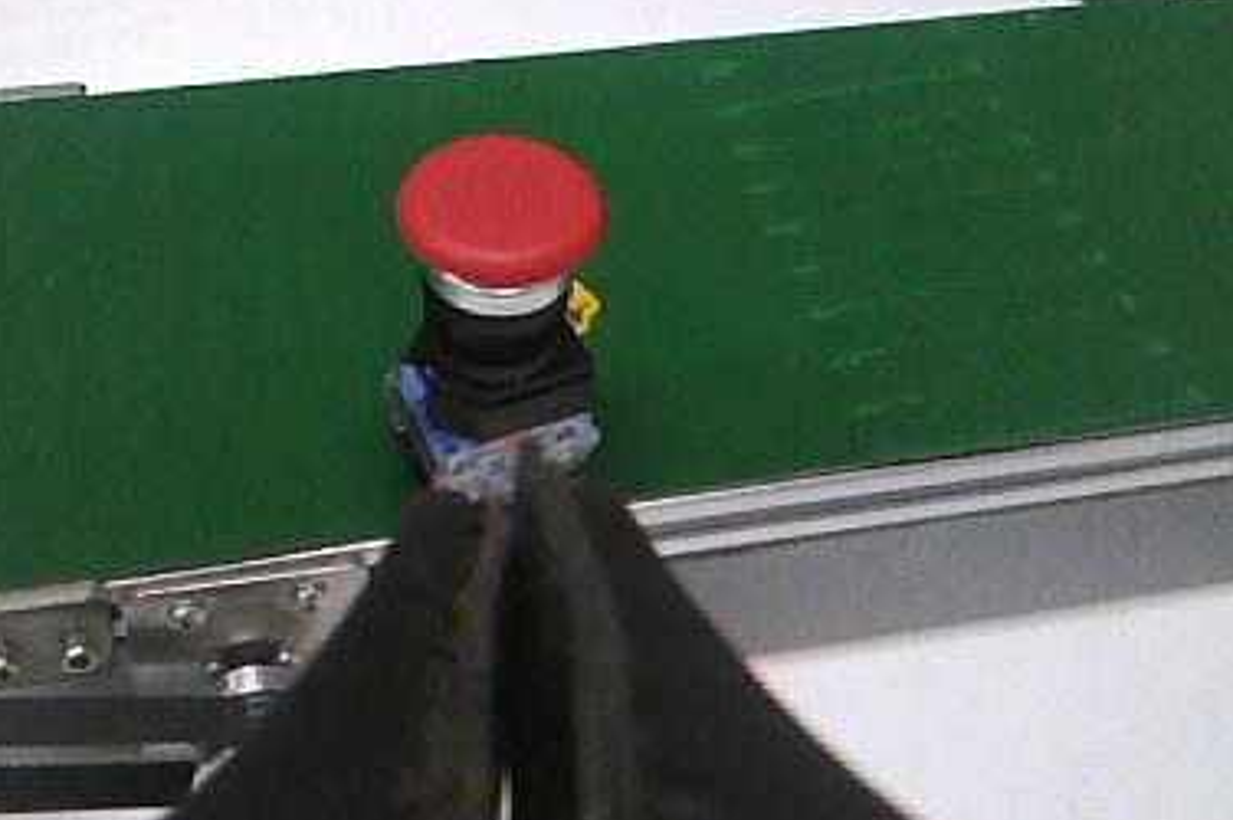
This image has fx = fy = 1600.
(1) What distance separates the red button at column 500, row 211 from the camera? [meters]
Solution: roughly 0.291 meters
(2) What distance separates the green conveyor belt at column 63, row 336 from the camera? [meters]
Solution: roughly 0.364 meters
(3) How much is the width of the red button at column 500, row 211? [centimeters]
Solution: roughly 3.8 centimeters
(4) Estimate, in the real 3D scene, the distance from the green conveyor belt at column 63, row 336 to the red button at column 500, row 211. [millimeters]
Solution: roughly 126 millimeters
